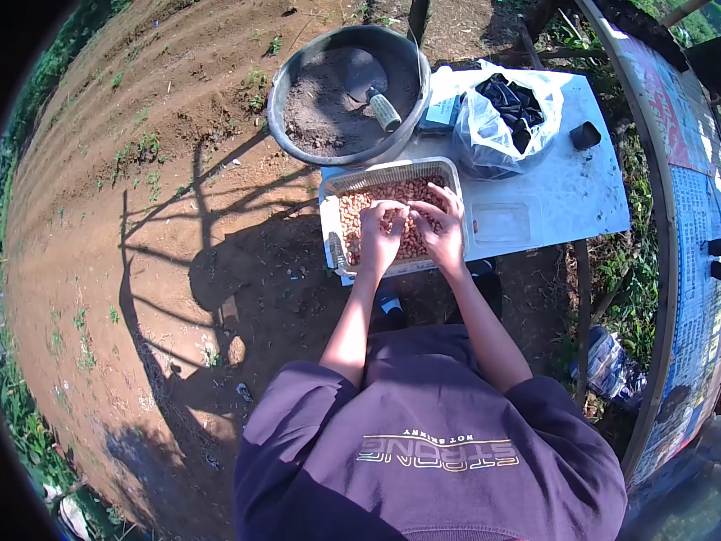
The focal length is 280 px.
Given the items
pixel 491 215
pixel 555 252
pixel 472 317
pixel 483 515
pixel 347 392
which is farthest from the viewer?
pixel 555 252

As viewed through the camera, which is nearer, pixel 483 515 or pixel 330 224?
pixel 483 515

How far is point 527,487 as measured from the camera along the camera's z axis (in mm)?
151

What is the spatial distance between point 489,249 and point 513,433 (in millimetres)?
445

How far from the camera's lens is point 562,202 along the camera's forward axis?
52.7 cm

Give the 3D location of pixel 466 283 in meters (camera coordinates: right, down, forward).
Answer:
(0.168, 0.020, 0.422)

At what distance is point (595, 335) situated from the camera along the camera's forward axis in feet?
3.173

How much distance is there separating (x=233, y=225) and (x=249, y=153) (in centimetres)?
42.8

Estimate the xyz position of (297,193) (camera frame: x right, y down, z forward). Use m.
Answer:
(-0.295, -0.351, 1.218)

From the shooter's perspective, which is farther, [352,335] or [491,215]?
[491,215]

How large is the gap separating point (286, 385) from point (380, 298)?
3.196 ft

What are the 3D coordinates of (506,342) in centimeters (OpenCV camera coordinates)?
(22.1, 11.2, 37.3)

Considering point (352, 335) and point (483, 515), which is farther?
point (352, 335)

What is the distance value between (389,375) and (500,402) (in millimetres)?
155

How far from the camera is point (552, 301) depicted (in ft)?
3.688

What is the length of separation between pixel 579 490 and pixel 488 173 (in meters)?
0.536

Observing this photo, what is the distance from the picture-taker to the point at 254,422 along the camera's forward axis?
0.267 metres

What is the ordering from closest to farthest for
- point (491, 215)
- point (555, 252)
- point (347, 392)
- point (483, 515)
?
point (483, 515), point (347, 392), point (491, 215), point (555, 252)

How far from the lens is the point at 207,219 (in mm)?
1195

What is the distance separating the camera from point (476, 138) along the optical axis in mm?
420

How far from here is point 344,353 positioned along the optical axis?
413 millimetres

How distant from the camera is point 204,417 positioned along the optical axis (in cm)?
132.3

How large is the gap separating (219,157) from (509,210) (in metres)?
1.451
